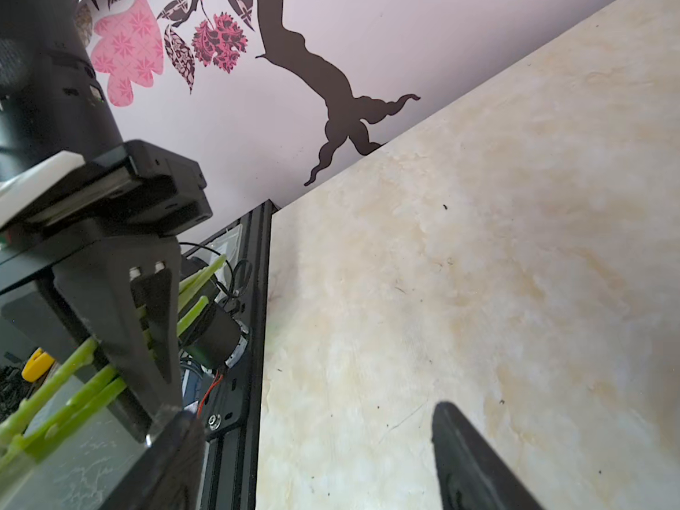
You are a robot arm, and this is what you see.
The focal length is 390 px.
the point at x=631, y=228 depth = 340 mm
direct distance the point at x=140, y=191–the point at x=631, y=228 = 375 mm
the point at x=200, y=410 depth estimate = 470 mm
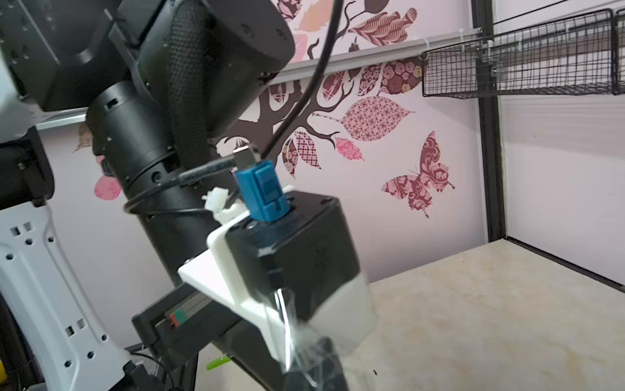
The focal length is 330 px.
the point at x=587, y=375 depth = 439 mm
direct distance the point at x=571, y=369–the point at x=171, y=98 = 569 mm
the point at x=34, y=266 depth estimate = 333 mm
